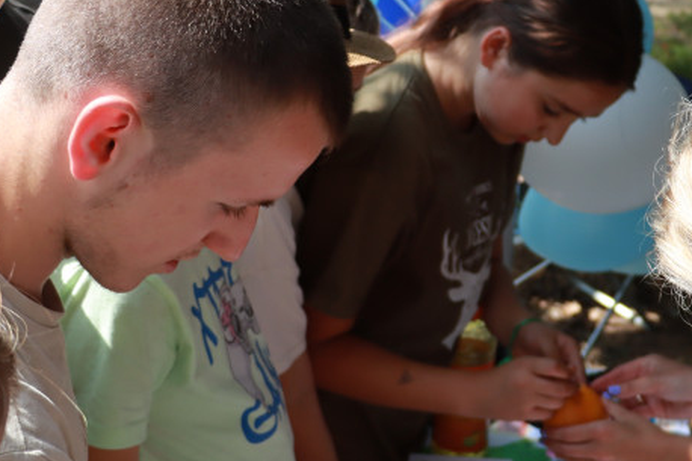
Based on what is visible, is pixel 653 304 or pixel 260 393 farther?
pixel 653 304

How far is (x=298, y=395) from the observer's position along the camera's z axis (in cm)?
187

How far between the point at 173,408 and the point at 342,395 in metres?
0.66

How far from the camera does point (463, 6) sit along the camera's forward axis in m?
2.09

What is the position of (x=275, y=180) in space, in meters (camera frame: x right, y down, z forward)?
(-0.07, -0.05, 1.17)

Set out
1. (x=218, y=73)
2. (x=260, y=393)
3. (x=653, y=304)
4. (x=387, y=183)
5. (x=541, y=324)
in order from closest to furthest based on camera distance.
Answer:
(x=218, y=73) → (x=260, y=393) → (x=387, y=183) → (x=541, y=324) → (x=653, y=304)

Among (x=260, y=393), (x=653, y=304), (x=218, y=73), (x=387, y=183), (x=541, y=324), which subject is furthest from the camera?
(x=653, y=304)

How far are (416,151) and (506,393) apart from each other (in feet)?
1.55

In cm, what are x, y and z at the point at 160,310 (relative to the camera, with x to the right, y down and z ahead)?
(-22, 10, 134)

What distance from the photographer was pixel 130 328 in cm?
129

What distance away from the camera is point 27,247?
1.12 metres

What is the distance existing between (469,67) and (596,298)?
2641mm

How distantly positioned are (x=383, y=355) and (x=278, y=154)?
88 cm

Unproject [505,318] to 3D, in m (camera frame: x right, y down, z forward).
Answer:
(0.36, 0.20, 2.44)

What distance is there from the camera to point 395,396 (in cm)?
198

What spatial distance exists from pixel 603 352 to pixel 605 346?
0.26 feet

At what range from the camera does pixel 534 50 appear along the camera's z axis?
6.33ft

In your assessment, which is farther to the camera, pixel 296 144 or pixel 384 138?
pixel 384 138

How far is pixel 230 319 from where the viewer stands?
1.53 m

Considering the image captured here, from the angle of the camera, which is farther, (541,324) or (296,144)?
(541,324)

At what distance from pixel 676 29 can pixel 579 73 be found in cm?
724

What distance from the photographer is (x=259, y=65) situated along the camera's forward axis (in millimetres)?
1121

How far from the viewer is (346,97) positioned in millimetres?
1216
